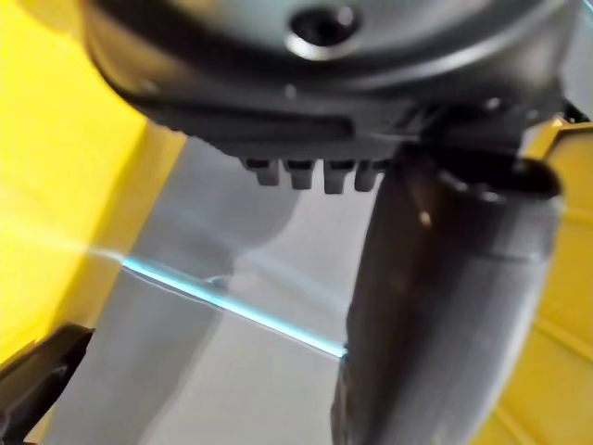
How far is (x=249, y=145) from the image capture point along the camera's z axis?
0.208 feet

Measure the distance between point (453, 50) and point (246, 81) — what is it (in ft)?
0.10

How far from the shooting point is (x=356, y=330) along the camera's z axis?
0.07 metres

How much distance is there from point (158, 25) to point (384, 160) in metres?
0.05

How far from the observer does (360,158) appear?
0.219 feet

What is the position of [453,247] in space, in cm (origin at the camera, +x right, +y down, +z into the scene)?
(2.3, 0.1, 4.3)

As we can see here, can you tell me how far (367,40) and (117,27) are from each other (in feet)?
0.12

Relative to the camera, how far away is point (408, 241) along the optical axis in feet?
0.16

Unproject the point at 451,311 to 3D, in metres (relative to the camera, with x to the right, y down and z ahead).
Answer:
(0.024, 0.012, 0.046)

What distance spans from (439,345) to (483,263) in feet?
0.06

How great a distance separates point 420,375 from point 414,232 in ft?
0.09

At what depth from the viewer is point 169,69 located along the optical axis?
44 mm

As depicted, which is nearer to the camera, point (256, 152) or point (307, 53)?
point (307, 53)

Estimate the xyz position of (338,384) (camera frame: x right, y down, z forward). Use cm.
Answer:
(0.8, 4.2, 7.9)

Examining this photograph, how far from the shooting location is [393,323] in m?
0.05

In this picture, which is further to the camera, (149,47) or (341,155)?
(341,155)

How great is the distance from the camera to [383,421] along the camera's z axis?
0.06 metres

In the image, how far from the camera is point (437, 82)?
43mm

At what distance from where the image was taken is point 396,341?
53 mm

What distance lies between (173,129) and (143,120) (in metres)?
0.34

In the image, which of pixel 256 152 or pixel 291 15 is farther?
pixel 256 152
